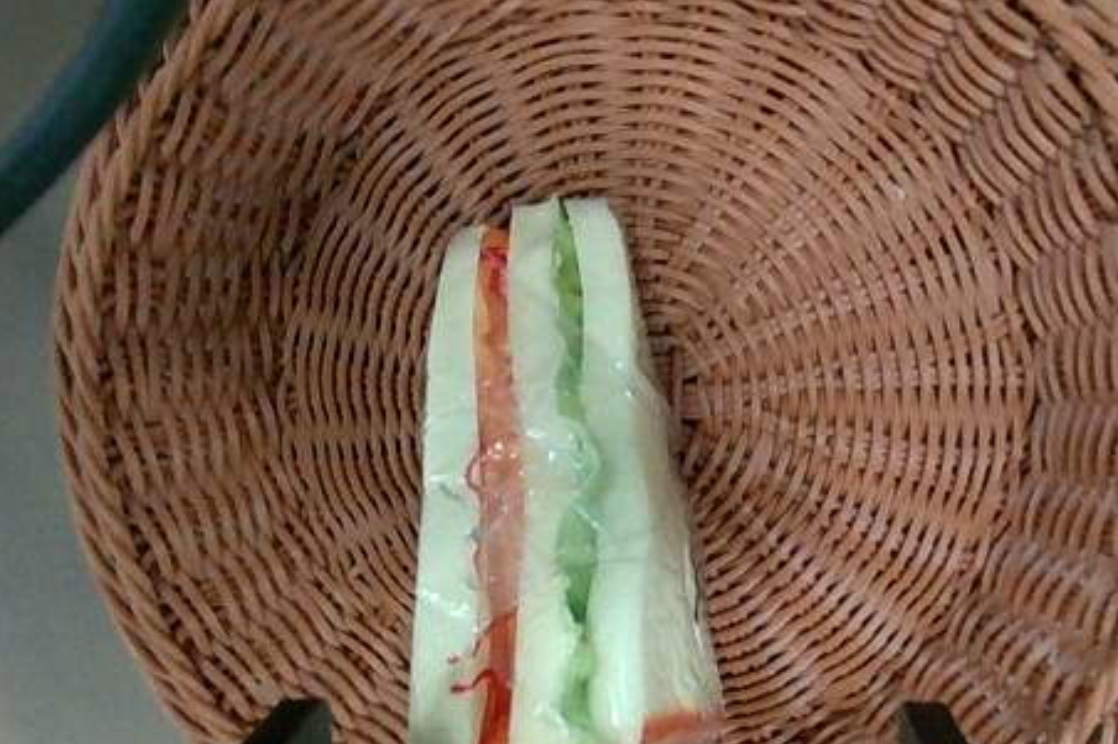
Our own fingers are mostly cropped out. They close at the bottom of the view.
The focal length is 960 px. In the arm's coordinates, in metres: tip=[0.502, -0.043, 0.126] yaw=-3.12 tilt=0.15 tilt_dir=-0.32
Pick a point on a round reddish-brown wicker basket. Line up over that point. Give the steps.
Round reddish-brown wicker basket: at (985, 295)
Where the gripper would land: (636, 688)
Gap right in the picture ≈ 0.077 m
Gap up in the picture ≈ 0.069 m
Picture right, in the arm's axes = (cos(yaw), sin(yaw)) = (cos(-3.12), sin(-3.12)) = (-1.000, -0.022)
Picture up, in the arm's axes = (-sin(yaw), cos(yaw)) = (0.022, -1.000)
Move = gap right × picture right + gap up × picture up = 0.077 × (-1.000, -0.022) + 0.069 × (0.022, -1.000) = (-0.075, -0.071) m
Target = tip + move = (0.502, -0.043) + (-0.075, -0.071) = (0.427, -0.114) m
Length of the move = √((-0.075)² + (-0.071)²) = 0.103 m
Lined up before the move (within 0.02 m)? 0.103 ≥ 0.02, so no
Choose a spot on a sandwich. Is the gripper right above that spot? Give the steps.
Sandwich: at (552, 545)
Where the gripper would land: (636, 688)
Gap right in the picture ≈ -0.020 m
Gap up in the picture ≈ 0.021 m
Picture right, in the arm's axes = (cos(yaw), sin(yaw)) = (cos(-3.12), sin(-3.12)) = (-1.000, -0.022)
Picture up, in the arm's axes = (-sin(yaw), cos(yaw)) = (0.022, -1.000)
Move = gap right × picture right + gap up × picture up = -0.020 × (-1.000, -0.022) + 0.021 × (0.022, -1.000) = (0.020, -0.021) m
Target = tip + move = (0.502, -0.043) + (0.020, -0.021) = (0.522, -0.064) m
Length of the move = √(0.020² + (-0.021)²) = 0.029 m
Lined up (within 0.02 m)? 0.029 ≥ 0.02, so no
